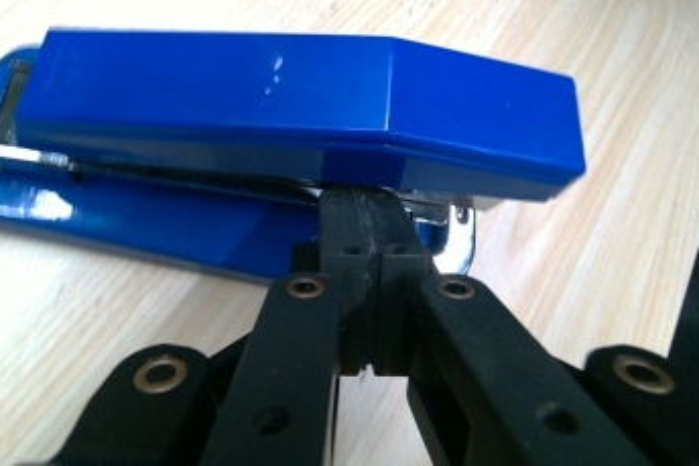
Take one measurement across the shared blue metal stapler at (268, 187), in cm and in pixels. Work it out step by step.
Actual size ≈ 5.2 cm
Edge pixels: (266, 275), (272, 35)
Size in the image = √((272 - 266)² + (275 - 35)²) = 240 px
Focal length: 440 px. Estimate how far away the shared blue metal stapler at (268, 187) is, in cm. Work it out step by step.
Distance from the camera = focal length × actual size / size in the image = 440 × 5.2 / 240 = 9.5 cm
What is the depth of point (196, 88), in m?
0.098
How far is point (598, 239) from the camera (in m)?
0.156
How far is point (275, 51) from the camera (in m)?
0.089
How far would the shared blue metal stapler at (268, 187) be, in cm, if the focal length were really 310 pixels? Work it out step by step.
Distance from the camera = focal length × actual size / size in the image = 310 × 5.2 / 240 = 6.7 cm
